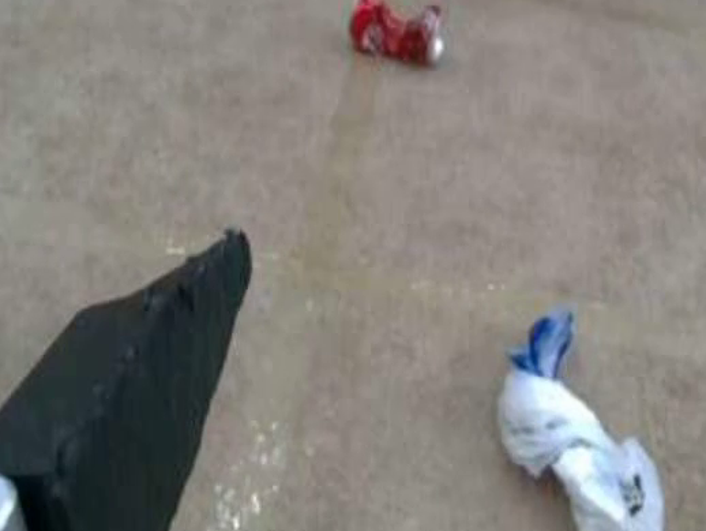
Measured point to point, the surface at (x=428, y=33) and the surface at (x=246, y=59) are 0.230 m apart.
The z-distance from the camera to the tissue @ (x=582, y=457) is 0.432 m.
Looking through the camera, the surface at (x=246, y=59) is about 0.866 m away.
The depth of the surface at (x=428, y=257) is 0.636 m.
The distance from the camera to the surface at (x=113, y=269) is 0.614 m.
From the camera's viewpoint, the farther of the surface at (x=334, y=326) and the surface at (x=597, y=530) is the surface at (x=334, y=326).
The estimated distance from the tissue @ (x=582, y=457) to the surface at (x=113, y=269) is 0.411 m.
